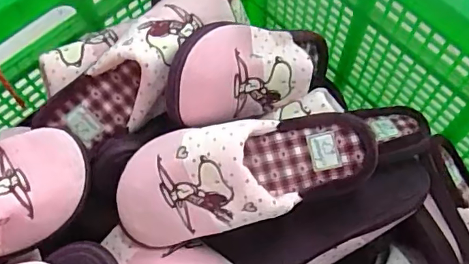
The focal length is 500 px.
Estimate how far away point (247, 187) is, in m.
0.421
